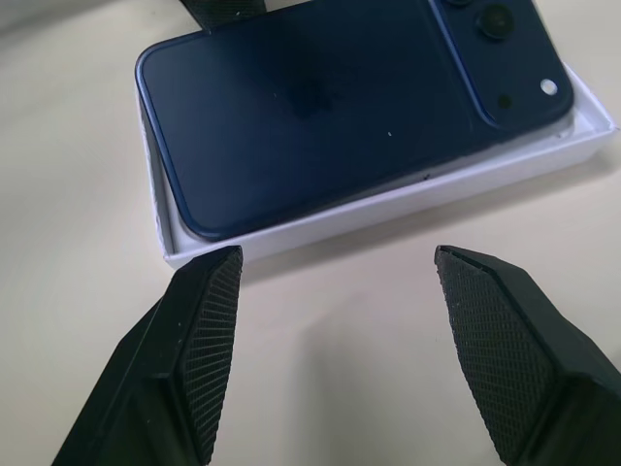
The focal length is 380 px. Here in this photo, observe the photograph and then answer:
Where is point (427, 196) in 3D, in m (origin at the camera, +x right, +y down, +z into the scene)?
(0.046, -0.014, 0.144)

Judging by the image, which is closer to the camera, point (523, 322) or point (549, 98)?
point (523, 322)

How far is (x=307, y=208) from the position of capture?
0.466 feet

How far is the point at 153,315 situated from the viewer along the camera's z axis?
0.220ft

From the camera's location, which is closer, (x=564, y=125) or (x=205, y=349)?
(x=205, y=349)

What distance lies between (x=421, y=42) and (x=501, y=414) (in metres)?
0.140

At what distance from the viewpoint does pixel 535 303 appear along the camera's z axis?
0.066m

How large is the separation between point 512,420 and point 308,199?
0.315ft

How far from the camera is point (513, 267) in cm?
7.6

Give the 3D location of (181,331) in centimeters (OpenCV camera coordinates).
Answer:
(-2.1, 1.7, 6.4)

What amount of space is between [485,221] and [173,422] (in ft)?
0.412

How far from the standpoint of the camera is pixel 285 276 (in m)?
0.139

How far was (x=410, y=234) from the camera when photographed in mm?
143

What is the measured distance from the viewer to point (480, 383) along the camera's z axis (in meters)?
0.075

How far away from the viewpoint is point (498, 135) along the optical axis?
0.149m
